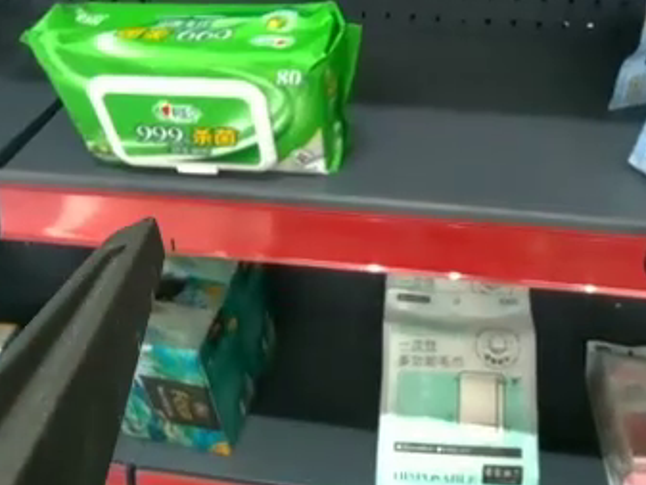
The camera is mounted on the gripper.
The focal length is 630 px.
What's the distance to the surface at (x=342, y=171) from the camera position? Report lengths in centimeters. 44 centimeters.
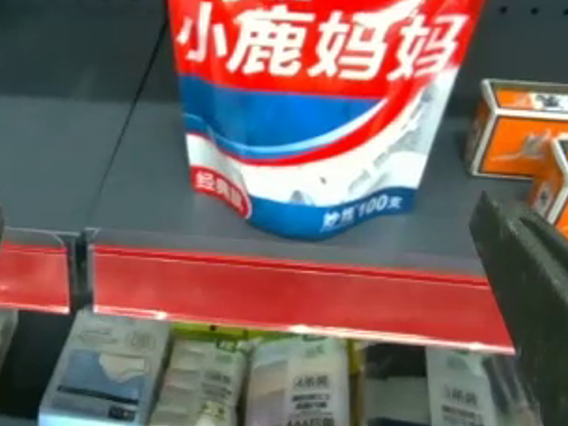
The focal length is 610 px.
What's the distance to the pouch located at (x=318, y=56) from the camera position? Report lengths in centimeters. 30 centimeters.
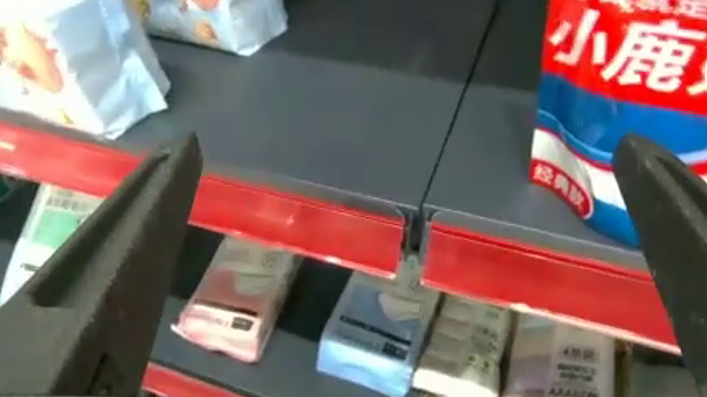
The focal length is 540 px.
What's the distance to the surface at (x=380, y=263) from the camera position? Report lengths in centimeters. 34 centimeters.
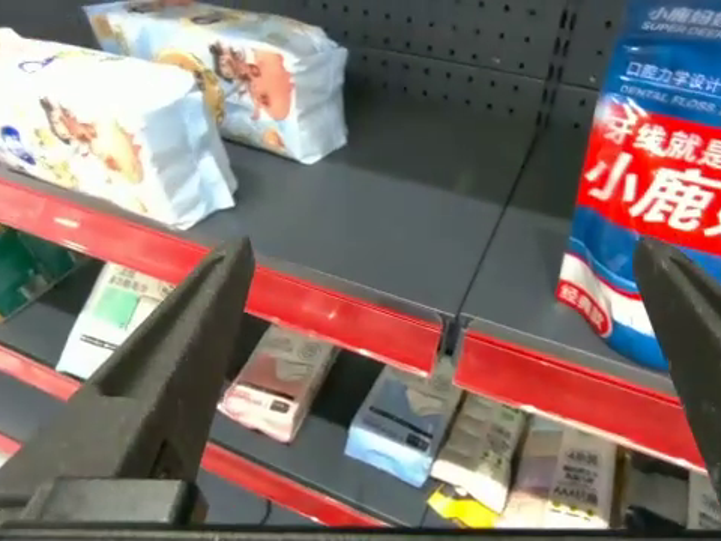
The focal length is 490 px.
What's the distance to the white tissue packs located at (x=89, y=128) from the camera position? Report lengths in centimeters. 35 centimeters.
